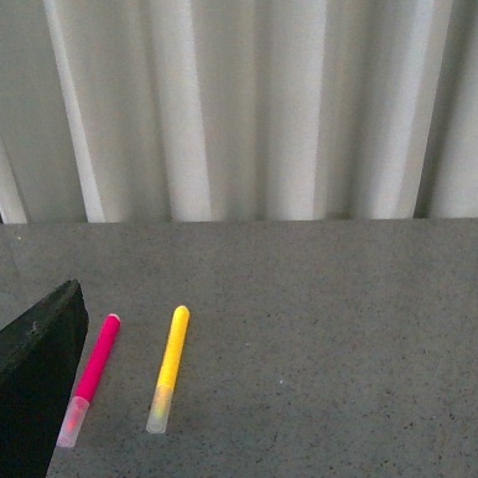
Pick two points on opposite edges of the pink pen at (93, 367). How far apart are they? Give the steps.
Actual span: about 12.9 cm
Edge pixels: (63, 446), (114, 314)
Span in the image = sqrt((114 - 63)^2 + (446 - 314)^2) = 142 px
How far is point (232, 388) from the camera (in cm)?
42.2
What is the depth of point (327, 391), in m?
0.416
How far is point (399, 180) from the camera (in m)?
0.628
